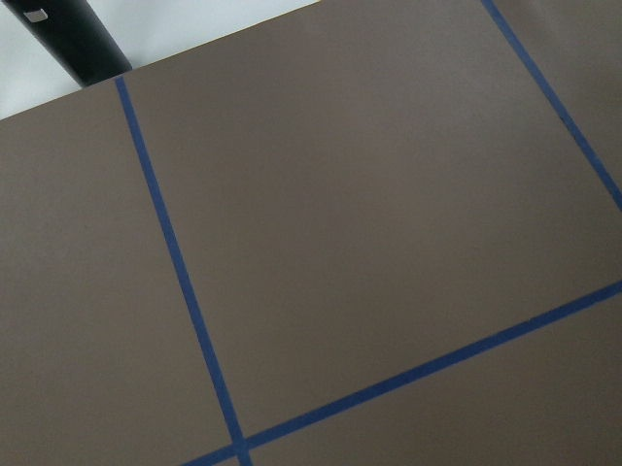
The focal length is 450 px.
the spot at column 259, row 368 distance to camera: 39.4 centimeters
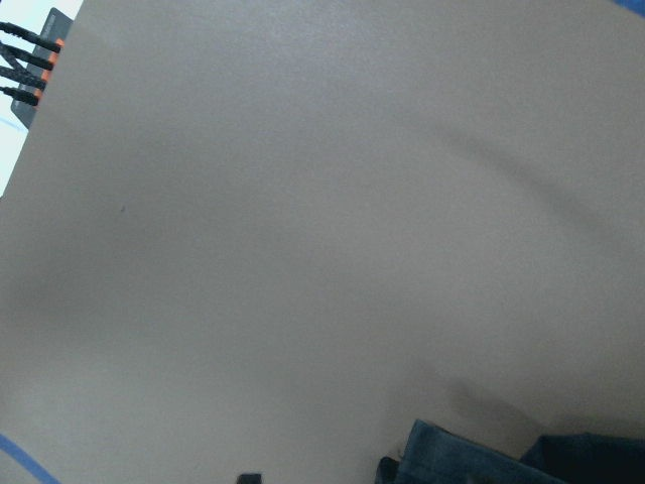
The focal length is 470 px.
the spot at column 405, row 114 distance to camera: 23.1 centimeters
